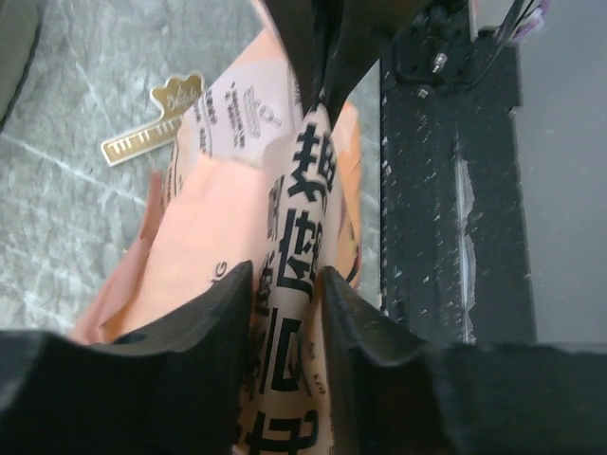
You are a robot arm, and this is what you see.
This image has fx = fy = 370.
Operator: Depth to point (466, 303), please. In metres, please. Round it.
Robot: 0.28
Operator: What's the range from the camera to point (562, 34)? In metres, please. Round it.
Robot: 0.34
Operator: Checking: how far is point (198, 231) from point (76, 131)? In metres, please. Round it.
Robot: 0.21
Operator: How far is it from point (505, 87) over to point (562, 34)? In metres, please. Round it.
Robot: 0.09
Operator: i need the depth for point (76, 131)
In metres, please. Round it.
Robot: 0.30
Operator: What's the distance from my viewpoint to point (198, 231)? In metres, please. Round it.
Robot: 0.18
